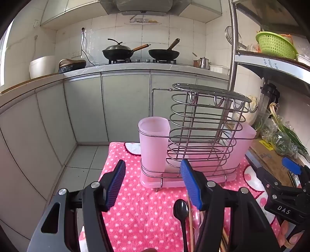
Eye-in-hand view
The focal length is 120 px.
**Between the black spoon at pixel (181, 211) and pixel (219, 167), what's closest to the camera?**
The black spoon at pixel (181, 211).

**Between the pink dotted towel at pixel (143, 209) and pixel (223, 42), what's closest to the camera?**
The pink dotted towel at pixel (143, 209).

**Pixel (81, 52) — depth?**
105.2 cm.

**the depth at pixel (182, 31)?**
107.9 cm.

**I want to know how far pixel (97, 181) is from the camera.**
7.4 cm.

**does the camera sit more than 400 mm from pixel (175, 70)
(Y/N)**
Y.

